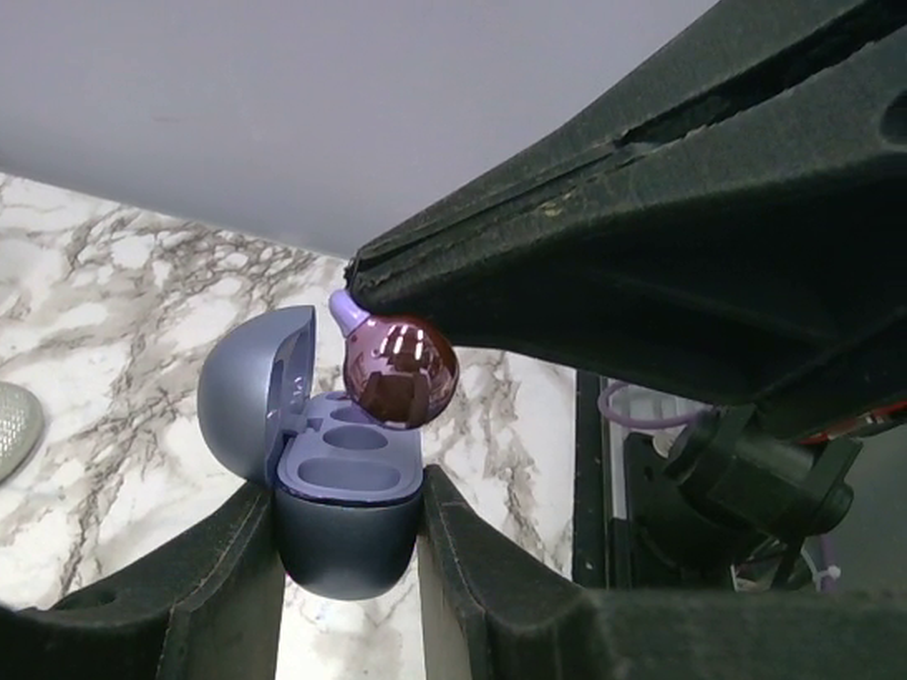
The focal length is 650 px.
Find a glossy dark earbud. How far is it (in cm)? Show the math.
Pixel: (402, 367)
Endpoints: (369, 413), (402, 315)
Apparent size = √((402 − 369)² + (413 − 315)²) = 103 px
Real size ≈ 1.6 cm
Distance from the camera = focal length × real size ÷ apparent size = 650 × 1.6 ÷ 103 = 10.1 cm
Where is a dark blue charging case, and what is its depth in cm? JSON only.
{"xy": [345, 558], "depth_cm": 11.4}
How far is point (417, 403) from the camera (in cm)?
10.3
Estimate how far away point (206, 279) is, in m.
0.605
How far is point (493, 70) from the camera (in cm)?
55.5
